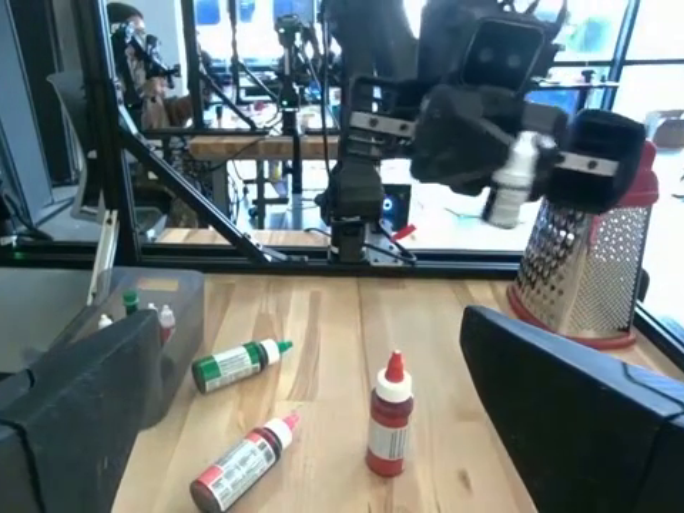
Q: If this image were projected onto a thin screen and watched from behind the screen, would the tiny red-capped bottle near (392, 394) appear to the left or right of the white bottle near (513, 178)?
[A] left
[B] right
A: [B]
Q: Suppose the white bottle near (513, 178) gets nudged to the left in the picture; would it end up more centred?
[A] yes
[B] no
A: [A]
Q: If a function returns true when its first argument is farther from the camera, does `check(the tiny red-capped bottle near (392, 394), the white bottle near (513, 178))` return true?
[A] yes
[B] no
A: [A]
